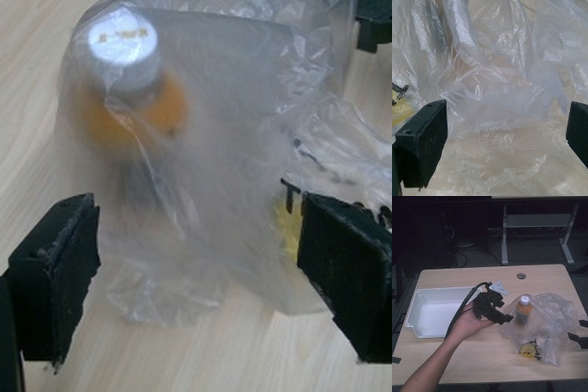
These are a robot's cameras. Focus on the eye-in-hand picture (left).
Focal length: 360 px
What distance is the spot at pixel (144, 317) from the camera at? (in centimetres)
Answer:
The camera is 25.7 cm from the spot at pixel (144, 317).
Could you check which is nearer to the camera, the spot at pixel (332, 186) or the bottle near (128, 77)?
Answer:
That would be the bottle near (128, 77).
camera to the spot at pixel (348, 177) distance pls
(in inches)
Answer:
Its depth is about 10.2 in.
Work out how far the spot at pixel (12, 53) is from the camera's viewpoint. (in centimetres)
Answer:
Roughly 34.7 cm.
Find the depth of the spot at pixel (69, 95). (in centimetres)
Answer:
Roughly 16.4 cm from the viewpoint.
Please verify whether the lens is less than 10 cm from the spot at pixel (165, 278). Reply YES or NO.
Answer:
NO
